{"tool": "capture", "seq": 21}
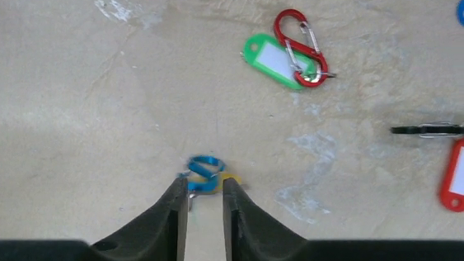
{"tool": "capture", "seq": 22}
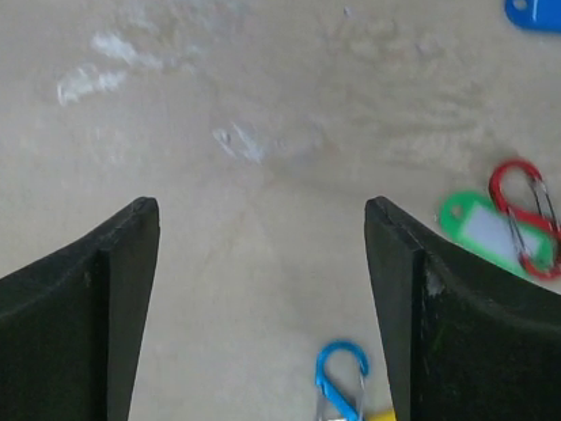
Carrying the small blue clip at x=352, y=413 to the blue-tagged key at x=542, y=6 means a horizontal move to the right in the frame.
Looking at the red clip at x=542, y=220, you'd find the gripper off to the left in this shot.
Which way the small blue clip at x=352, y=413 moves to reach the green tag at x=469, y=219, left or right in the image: right.
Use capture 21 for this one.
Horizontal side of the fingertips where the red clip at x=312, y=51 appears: right
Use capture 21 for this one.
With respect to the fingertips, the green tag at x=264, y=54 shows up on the right side of the frame.
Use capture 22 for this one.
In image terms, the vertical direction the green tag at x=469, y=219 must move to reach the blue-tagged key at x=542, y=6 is up.
